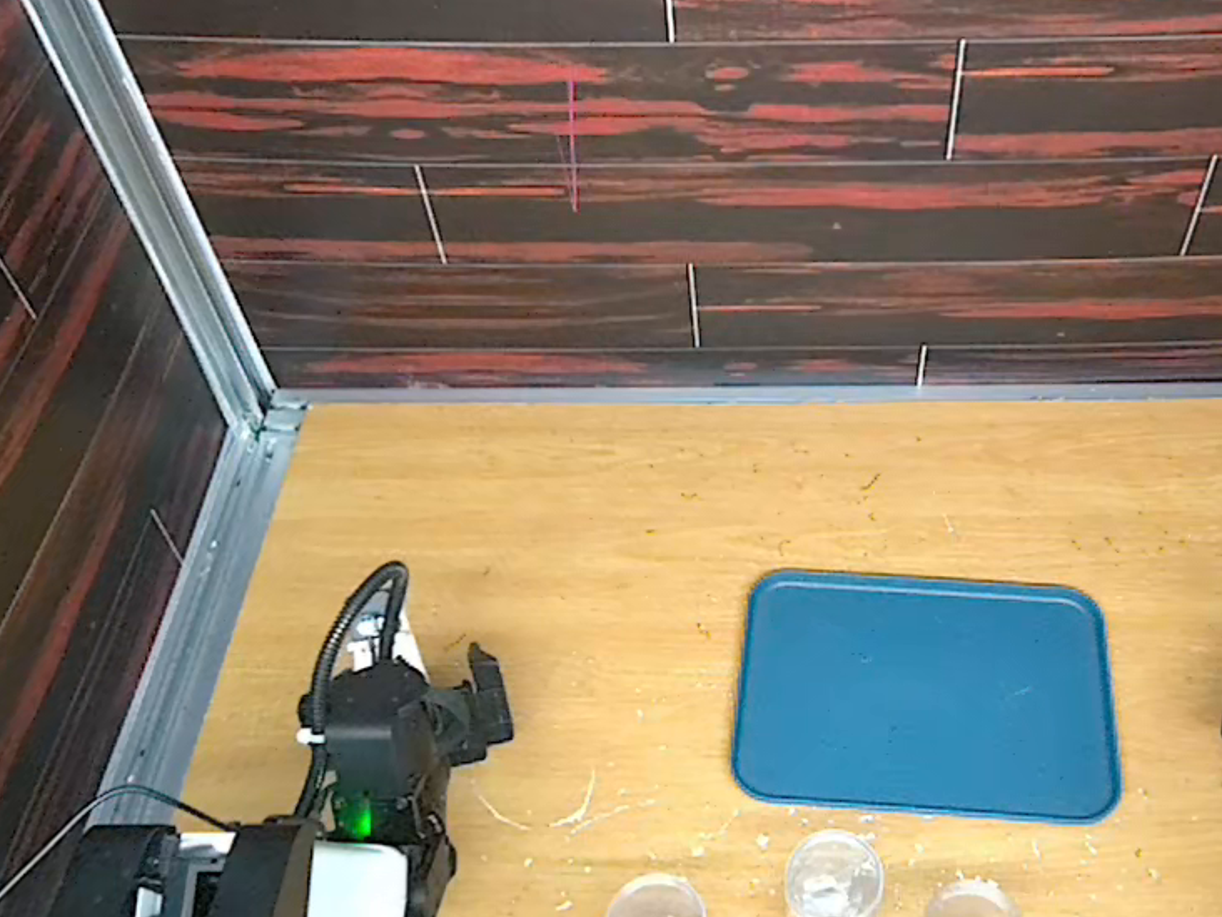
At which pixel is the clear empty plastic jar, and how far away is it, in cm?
(835, 876), 86.6 cm
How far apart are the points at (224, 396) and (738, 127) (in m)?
0.60
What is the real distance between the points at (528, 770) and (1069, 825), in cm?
42.6
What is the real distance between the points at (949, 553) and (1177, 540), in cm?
20.8
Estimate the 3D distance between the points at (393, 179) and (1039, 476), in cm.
64.3
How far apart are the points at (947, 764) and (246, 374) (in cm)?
77.9
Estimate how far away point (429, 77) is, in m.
0.97
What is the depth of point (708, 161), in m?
1.03
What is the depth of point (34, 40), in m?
0.93
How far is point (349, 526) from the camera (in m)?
1.12
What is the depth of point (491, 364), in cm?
121.7
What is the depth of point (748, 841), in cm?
92.9
